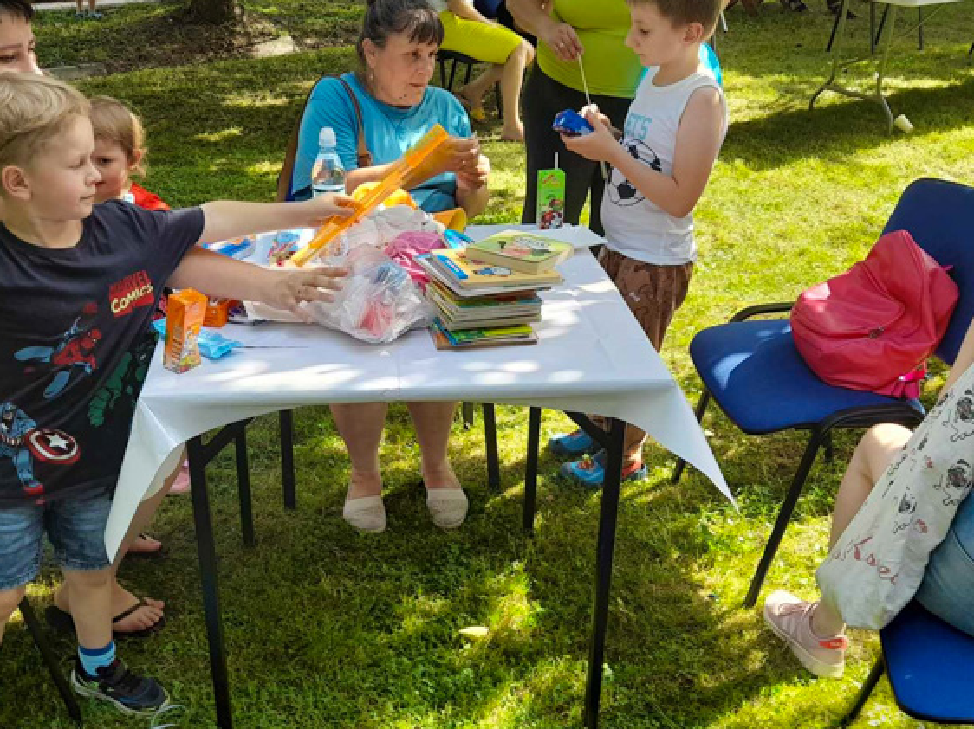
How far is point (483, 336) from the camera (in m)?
2.389
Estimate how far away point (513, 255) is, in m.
2.531
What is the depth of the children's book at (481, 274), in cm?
239.5
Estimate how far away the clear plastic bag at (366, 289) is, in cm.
240.2
